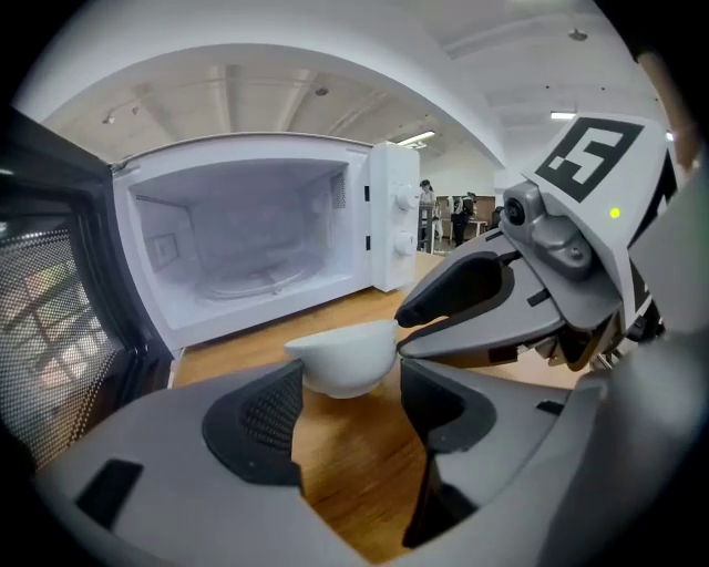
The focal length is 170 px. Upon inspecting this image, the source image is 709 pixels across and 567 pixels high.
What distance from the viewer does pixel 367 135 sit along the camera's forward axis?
3.525 metres

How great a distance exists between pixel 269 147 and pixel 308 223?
238mm

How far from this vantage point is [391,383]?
0.484 feet

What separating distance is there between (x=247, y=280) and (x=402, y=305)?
267 millimetres

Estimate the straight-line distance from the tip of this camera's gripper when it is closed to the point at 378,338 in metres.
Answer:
0.023

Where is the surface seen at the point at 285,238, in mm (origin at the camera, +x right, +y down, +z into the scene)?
(-188, -121, 438)

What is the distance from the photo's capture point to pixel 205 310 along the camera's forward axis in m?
0.183

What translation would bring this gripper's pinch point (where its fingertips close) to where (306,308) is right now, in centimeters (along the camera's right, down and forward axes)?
(-7.9, -1.4, 13.7)

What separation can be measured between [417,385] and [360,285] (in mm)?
227

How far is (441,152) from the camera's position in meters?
3.678

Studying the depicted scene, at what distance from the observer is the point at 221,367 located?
0.152 metres

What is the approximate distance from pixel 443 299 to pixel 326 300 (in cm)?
17.8

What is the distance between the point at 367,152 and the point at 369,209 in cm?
8.9

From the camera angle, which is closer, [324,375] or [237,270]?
[324,375]

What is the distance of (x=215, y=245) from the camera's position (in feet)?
1.121

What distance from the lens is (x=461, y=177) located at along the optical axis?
3.605 metres

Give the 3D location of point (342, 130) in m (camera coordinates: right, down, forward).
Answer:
(-0.250, -3.717, 3.242)

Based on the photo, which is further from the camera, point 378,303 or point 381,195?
point 378,303

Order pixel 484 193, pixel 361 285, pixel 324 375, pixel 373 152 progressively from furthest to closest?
1. pixel 484 193
2. pixel 361 285
3. pixel 373 152
4. pixel 324 375

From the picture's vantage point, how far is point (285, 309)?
8.96 inches

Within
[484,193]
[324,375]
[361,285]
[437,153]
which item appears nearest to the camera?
[324,375]

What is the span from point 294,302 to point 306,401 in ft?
0.447

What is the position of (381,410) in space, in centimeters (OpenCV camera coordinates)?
(2.5, 11.2, 12.4)

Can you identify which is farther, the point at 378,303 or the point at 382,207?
the point at 378,303

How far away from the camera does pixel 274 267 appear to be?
333mm

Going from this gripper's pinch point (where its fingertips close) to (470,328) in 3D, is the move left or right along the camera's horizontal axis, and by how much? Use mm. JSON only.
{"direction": "right", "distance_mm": 55}

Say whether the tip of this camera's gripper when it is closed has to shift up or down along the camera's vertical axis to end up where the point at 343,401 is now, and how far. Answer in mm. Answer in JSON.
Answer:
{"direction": "down", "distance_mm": 55}
